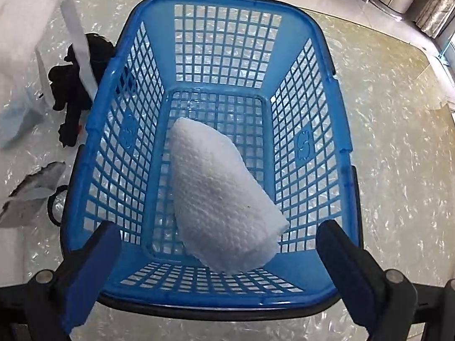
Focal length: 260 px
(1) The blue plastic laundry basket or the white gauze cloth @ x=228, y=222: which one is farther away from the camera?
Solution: blue plastic laundry basket
